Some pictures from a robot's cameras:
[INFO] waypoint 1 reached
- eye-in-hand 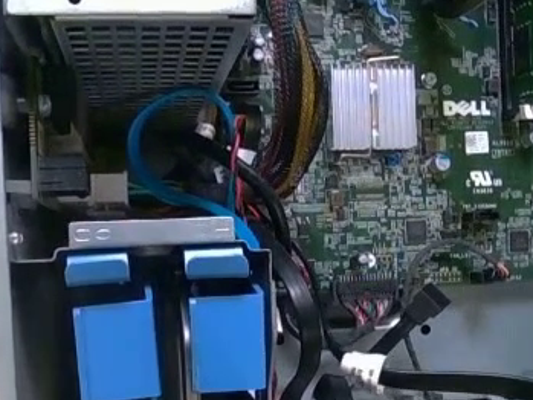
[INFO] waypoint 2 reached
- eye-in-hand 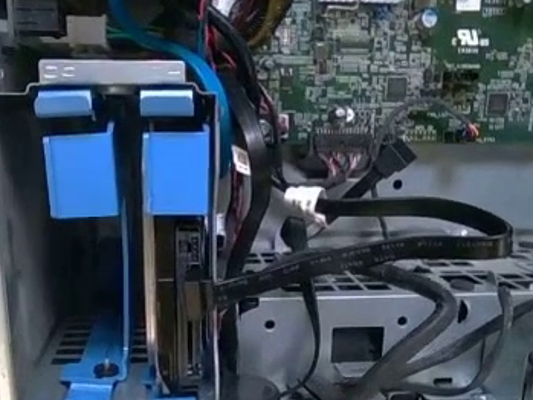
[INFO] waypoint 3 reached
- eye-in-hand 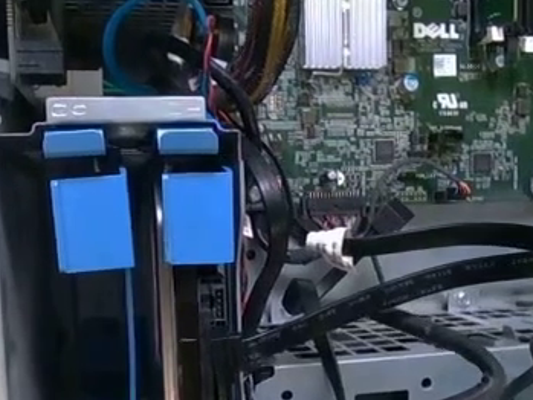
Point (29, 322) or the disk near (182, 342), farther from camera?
Point (29, 322).
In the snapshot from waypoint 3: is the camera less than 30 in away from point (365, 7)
Yes.
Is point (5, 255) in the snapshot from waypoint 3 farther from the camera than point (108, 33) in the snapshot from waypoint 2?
No.
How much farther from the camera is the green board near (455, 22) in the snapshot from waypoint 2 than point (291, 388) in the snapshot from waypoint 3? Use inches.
4.0 in.
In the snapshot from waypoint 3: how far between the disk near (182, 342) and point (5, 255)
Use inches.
2.2 in.
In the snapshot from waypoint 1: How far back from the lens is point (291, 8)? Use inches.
9.2 in.
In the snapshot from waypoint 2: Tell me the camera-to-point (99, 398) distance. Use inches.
8.1 in.
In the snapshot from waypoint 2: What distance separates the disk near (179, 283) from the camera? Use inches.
7.9 in.
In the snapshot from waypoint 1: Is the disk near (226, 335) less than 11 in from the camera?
Yes.
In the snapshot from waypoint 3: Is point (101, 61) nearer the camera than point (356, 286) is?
Yes.
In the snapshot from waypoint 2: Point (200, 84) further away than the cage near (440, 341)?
No.
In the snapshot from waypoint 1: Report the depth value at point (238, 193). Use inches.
8.5 in.
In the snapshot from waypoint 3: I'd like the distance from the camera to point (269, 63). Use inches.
9.9 in.
